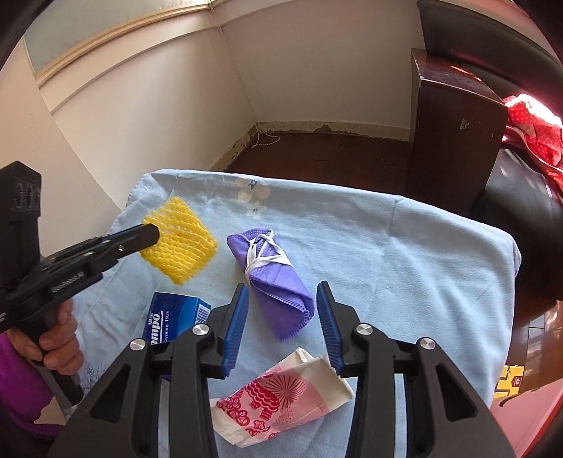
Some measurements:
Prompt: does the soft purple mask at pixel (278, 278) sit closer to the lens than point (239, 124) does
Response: Yes

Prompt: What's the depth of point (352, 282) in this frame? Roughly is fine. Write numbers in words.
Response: Sixteen centimetres

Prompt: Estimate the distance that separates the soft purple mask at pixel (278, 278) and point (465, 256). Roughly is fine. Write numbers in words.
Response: Fifteen centimetres

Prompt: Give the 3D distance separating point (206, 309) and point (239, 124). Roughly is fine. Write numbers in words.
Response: One hundred twenty-seven centimetres

